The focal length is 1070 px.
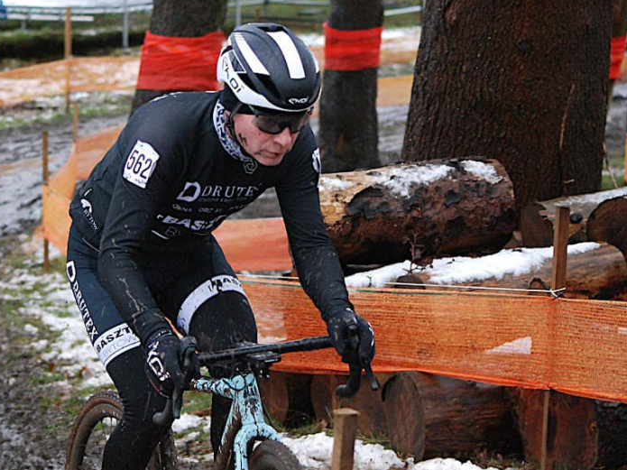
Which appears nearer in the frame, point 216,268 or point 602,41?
point 216,268

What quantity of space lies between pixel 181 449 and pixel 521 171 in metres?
2.96

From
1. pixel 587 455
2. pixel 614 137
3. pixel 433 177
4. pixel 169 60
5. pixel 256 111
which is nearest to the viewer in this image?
pixel 256 111

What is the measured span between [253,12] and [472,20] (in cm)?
1790

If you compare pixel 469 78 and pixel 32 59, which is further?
pixel 32 59

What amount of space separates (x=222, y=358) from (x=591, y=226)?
3.29m

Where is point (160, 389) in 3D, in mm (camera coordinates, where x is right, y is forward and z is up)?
(-488, 3375, -491)

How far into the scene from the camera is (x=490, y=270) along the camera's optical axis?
19.1 ft

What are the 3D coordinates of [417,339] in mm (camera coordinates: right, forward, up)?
(521, 5369, -526)

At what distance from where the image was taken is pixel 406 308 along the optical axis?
538 cm

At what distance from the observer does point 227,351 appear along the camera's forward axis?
3.49 metres

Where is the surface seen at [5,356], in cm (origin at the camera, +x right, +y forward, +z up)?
(-230, 790, -91)

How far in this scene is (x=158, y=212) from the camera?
3.68 metres

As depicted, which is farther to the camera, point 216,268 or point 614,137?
point 614,137

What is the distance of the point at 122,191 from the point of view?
3.59 metres

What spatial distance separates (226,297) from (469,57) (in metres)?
3.83

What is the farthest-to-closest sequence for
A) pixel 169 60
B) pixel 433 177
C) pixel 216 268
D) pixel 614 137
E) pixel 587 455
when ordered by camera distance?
pixel 614 137, pixel 169 60, pixel 433 177, pixel 587 455, pixel 216 268

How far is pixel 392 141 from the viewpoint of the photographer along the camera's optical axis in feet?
51.3

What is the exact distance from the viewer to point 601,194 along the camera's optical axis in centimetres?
673

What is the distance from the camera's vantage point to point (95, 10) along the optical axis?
22988 millimetres

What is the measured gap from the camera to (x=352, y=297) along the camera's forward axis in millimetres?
5541

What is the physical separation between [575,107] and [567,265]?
2.13 m

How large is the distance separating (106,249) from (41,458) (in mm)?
2962
